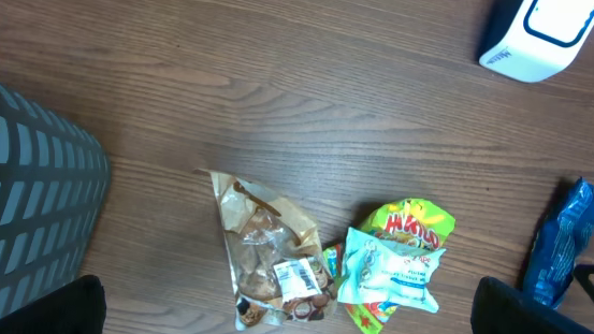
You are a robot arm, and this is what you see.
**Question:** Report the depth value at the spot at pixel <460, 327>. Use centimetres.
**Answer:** Approx. 45.5 centimetres

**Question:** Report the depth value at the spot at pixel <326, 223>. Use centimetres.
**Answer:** Approx. 43.6 centimetres

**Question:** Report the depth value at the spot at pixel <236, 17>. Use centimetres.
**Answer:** Approx. 43.2 centimetres

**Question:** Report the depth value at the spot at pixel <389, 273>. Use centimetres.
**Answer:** Approx. 36.6 centimetres

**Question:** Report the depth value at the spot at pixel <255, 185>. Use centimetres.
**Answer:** Approx. 39.0 centimetres

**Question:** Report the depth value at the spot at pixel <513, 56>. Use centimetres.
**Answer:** Approx. 42.7 centimetres

